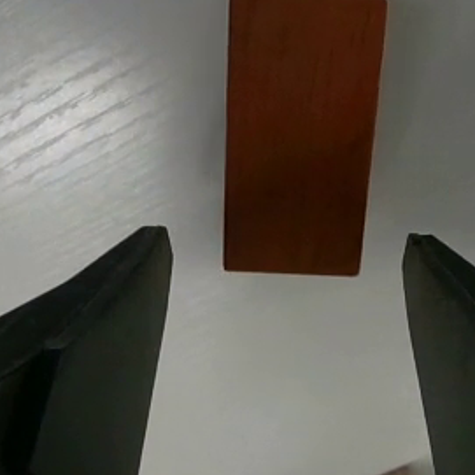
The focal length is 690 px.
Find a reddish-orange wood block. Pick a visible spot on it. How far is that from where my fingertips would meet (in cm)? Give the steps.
Where the fingertips would meet: pixel (280, 252), depth: about 14.9 cm
Reddish-orange wood block: pixel (305, 34), depth: about 12.8 cm
Forward = object depth - fingertip depth = 12.8 - 14.9 = -2.1 cm
Right of the fingertips: about 0.5 cm
Down from the fingertips: about -4.3 cm
Total distance = sqrt(forward^2 + right^2 + down^2) = sqrt((-2.1)^2 + 0.5^2 + (-4.3)^2) = 4.8 cm
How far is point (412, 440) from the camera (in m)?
0.201
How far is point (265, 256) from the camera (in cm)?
14.5
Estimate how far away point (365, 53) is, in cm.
13.0
